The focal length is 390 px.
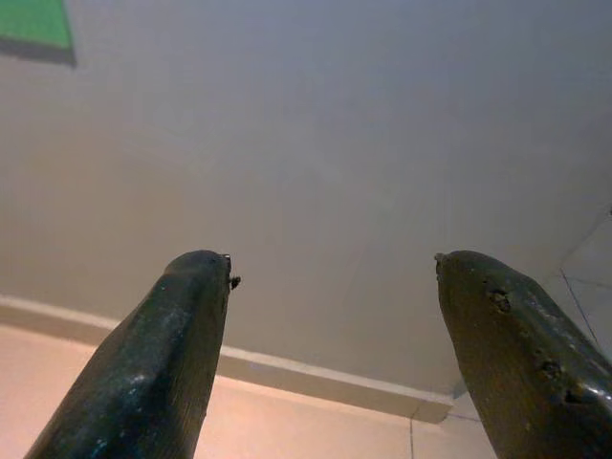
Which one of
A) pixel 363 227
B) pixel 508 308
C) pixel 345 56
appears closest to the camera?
pixel 508 308

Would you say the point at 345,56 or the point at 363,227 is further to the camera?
the point at 363,227

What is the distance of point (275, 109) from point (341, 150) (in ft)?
0.294

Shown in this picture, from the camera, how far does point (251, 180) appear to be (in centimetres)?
50.8

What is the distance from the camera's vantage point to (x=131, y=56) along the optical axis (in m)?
0.426

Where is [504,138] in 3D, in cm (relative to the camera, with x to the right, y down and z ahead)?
(21.5, -9.4, 41.6)

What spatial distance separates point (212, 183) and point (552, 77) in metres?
0.401

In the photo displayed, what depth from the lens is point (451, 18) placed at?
0.351 metres

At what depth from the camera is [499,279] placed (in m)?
0.076

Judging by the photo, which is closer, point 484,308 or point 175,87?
point 484,308

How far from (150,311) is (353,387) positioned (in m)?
0.810

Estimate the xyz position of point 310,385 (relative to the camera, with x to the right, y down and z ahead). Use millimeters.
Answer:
(10, 339, 816)

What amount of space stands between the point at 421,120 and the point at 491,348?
381 mm

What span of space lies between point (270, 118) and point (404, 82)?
153 mm

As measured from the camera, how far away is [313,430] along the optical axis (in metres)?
0.784

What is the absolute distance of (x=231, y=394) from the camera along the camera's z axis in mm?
818

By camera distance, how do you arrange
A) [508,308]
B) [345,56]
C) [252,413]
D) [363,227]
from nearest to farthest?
[508,308] → [345,56] → [363,227] → [252,413]

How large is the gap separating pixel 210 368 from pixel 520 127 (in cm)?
42.9

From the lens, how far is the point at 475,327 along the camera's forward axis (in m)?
0.081

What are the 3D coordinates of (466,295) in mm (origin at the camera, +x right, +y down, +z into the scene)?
(35, 15, 85)

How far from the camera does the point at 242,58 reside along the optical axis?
408 mm

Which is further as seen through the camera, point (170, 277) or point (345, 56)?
point (345, 56)

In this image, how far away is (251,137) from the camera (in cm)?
46.6
